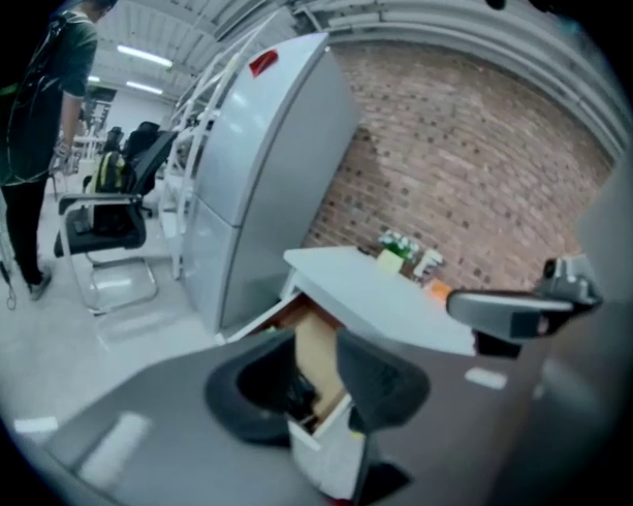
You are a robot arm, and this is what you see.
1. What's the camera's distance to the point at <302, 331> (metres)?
0.460 metres
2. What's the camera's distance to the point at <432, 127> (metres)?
0.607 metres
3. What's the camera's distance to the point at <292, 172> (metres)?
0.602 metres
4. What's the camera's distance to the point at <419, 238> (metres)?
0.718 metres
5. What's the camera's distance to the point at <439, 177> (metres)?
0.636 metres
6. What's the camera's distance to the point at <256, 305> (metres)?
0.928 metres
